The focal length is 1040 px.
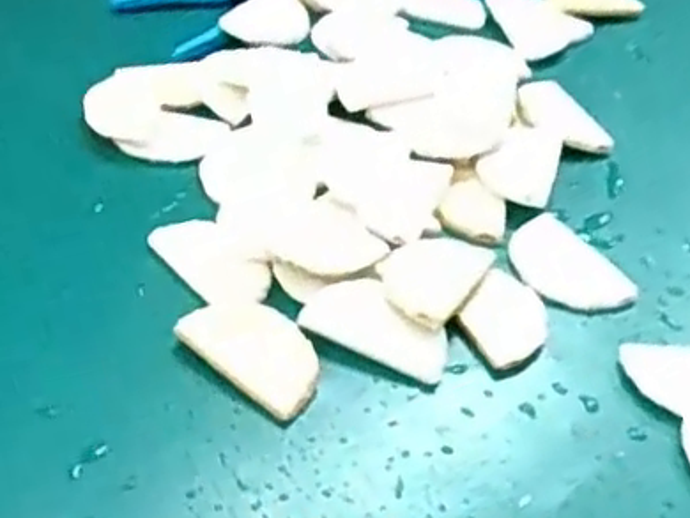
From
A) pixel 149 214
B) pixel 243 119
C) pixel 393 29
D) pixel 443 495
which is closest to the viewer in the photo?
pixel 443 495

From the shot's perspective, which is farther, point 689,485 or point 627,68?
point 627,68

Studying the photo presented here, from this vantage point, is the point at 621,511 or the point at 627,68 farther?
the point at 627,68

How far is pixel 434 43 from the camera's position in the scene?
69.5cm

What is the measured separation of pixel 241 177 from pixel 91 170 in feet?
0.28

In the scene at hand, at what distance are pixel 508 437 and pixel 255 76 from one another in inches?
11.30

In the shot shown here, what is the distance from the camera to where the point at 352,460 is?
439mm

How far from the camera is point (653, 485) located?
44.9cm

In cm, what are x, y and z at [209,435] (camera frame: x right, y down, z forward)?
(-5.8, 7.6, 44.2)

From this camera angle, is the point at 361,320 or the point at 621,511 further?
the point at 361,320

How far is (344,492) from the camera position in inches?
16.76

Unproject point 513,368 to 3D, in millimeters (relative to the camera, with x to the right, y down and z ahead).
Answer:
(78, 51, 488)

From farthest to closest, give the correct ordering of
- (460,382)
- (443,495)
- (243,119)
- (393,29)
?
(393,29)
(243,119)
(460,382)
(443,495)

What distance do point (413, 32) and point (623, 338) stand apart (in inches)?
11.27

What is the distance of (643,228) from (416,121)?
13.9 cm

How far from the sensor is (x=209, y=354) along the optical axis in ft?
1.54

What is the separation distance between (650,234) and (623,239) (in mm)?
19

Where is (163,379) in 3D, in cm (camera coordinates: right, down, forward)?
(-8.2, 5.4, 46.7)

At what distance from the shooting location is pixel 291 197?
55.9cm

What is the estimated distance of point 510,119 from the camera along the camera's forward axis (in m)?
0.62

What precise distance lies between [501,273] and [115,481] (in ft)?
0.73

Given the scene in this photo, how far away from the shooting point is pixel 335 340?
1.599 feet

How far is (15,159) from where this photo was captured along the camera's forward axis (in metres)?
0.59
